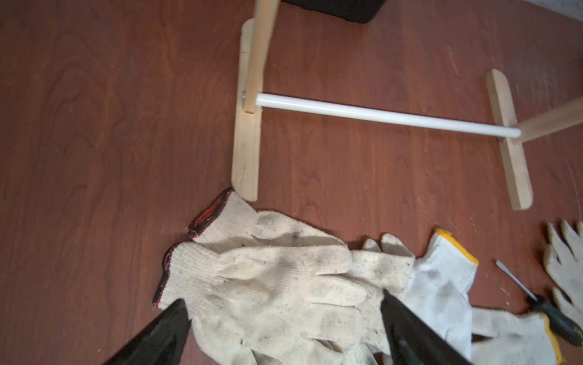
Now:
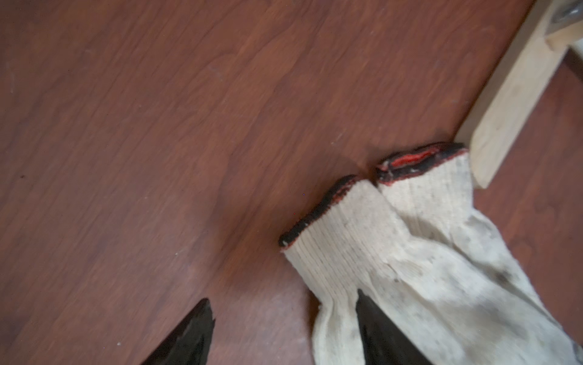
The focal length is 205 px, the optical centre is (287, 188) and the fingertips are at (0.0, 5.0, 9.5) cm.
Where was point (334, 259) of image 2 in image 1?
[188, 292]
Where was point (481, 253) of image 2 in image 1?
[273, 233]
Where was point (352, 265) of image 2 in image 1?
[198, 289]
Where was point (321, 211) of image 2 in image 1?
[165, 274]
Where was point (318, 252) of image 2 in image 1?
[178, 294]
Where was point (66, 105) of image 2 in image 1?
out of view
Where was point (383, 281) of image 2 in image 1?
[217, 286]
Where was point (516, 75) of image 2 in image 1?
[239, 138]
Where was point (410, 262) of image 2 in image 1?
[228, 267]
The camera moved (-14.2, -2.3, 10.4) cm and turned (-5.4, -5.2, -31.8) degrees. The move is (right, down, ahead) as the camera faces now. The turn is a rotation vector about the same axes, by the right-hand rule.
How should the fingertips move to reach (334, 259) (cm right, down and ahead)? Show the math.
In image 1: (188, 292)
Lens distortion: small
With the camera's turn undone = (188, 292) rotated by (5.4, 5.2, 31.8) degrees = (180, 209)
Parallax in x = 180 - 334 = -154 px
Pixels from centre = 180 - 287 = -107 px
Depth = (focal length · move right - pixels from centre · move ahead) / parallax = (205 · (-14.2) - (-107) · 10.4) / (-154) = (-2911 - (-1112.8)) / (-154) = -1798.2 / (-154) = 11.7 cm
Right of the camera ≈ 2.7 cm
Down from the camera ≈ 3.8 cm
From the fingertips = (right, down, depth) - fingertips = (2.7, 3.8, 11.7) - (0.0, 5.0, 9.5) = (2.7, -1.2, 2.2) cm
If I closed now, would that point be between the fingertips? no
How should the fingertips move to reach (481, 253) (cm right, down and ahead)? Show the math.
In image 1: (273, 233)
Lens distortion: small
With the camera's turn undone = (273, 233) rotated by (5.4, 5.2, 31.8) degrees = (275, 205)
Parallax in x = 275 - 481 = -206 px
Pixels from centre = 275 - 287 = -12 px
Depth = (focal length · move right - pixels from centre · move ahead) / parallax = (205 · (-14.2) - (-12) · 10.4) / (-206) = (-2911 - (-124.8)) / (-206) = -2786.2 / (-206) = 13.5 cm
Right of the camera ≈ 12.9 cm
Down from the camera ≈ 4.0 cm
From the fingertips = (right, down, depth) - fingertips = (12.9, 4.0, 13.5) - (0.0, 5.0, 9.5) = (12.9, -1.0, 4.0) cm
If I closed now, would that point be between the fingertips? no
